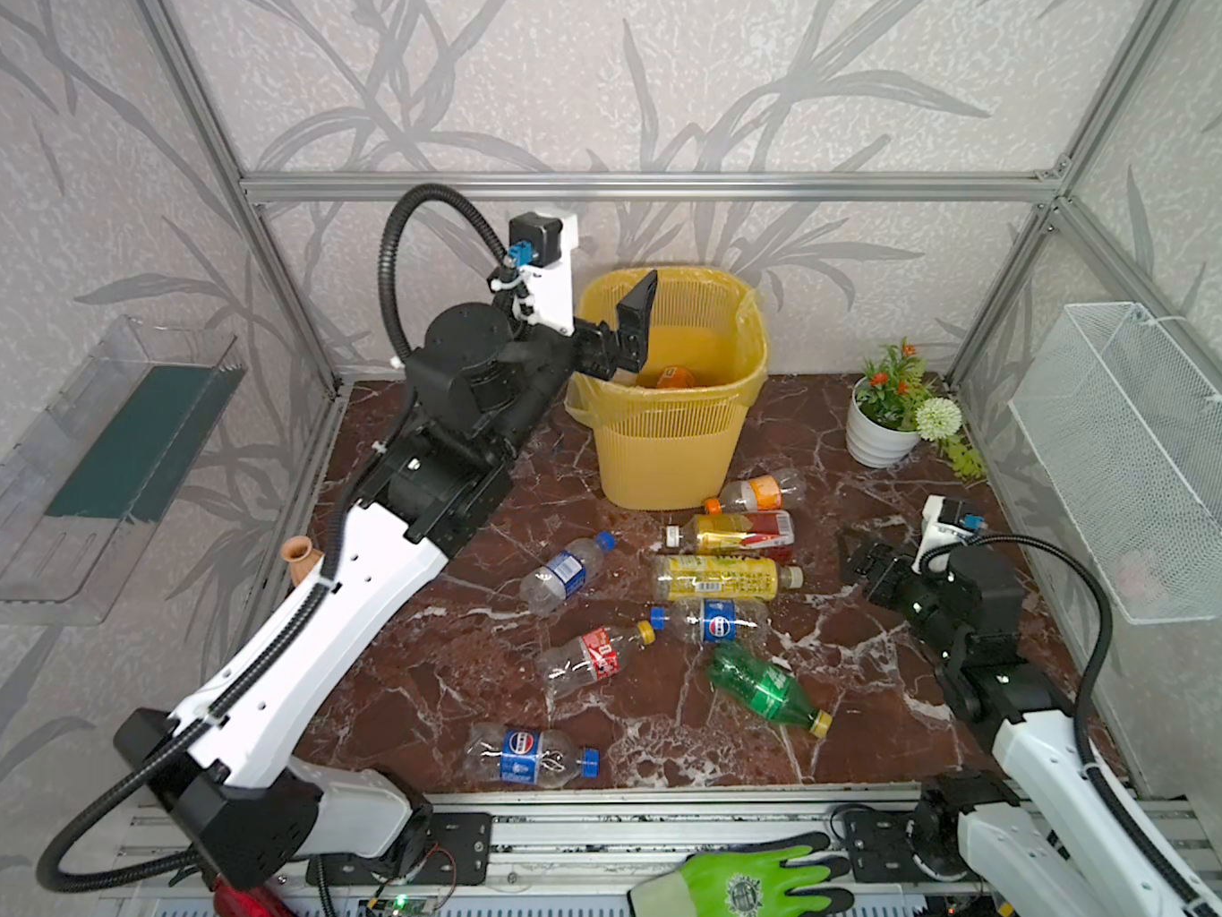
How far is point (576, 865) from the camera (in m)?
0.74
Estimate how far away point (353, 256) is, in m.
1.07
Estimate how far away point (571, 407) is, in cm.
91.6
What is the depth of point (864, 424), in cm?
102.1
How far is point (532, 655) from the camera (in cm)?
90.1
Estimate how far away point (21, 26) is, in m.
0.63
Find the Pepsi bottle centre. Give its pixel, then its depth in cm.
(703, 621), 87.3 cm
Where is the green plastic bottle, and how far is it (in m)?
(770, 689), 0.811 m
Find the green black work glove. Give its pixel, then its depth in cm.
(756, 903), 70.4 cm
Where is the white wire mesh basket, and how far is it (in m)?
(1202, 534), 0.618 m
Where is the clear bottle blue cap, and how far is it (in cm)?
(562, 575), 91.6 cm
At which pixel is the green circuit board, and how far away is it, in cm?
(409, 910), 71.6 cm
